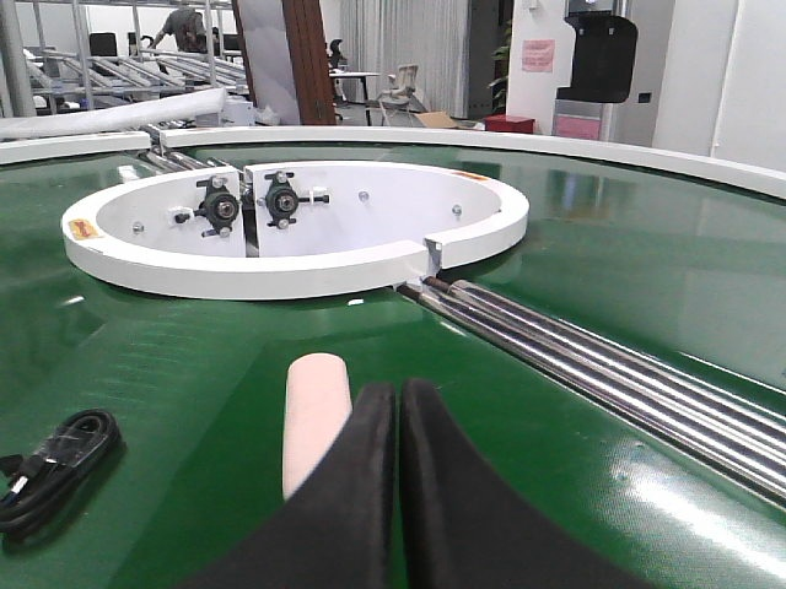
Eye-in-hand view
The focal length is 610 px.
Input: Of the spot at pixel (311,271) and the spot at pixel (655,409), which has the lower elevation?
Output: It's the spot at pixel (655,409).
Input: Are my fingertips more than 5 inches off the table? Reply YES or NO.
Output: YES.
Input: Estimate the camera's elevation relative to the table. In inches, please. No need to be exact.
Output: The camera is at 10 inches.
